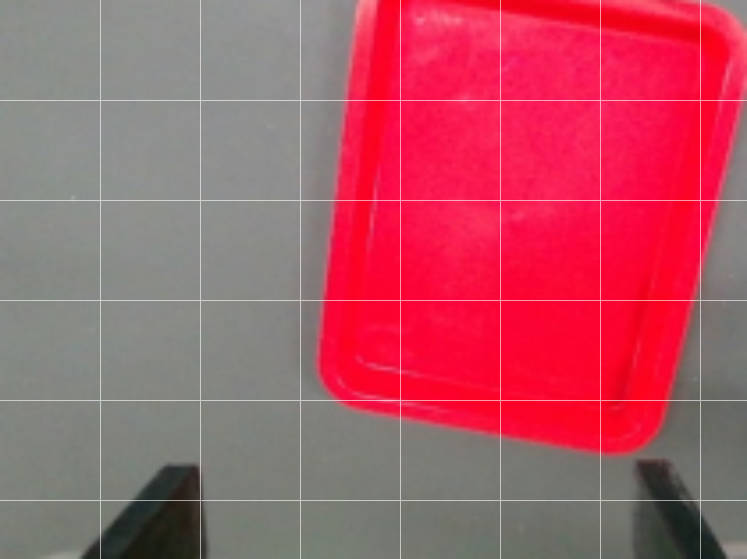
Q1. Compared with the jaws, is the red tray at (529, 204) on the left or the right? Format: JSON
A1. {"answer": "right"}

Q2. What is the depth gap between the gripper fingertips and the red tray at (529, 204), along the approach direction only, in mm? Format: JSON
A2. {"answer_mm": 390}

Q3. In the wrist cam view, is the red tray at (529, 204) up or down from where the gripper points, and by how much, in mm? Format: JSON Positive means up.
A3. {"up_mm": 49}

